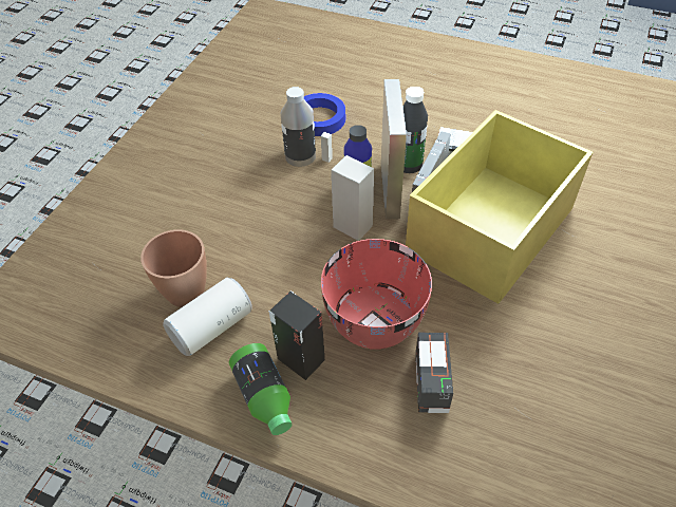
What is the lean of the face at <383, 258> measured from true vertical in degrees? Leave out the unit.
9
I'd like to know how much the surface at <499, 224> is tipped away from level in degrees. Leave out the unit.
0
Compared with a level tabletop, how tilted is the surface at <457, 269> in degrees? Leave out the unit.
90
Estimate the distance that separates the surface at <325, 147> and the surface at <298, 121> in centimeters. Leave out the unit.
8
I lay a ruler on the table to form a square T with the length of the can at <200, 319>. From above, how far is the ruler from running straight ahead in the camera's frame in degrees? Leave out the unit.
43
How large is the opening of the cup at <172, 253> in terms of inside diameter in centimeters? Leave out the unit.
9
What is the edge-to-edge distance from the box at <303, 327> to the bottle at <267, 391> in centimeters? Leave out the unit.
1
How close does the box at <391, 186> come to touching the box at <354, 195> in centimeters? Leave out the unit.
3
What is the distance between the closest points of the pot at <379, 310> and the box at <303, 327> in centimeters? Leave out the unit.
3
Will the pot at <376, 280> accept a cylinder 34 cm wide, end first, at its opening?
Nope.
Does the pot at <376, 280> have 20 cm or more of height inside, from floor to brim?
Nope.
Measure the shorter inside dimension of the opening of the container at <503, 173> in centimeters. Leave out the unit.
17
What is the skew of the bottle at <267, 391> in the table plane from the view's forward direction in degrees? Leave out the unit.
25
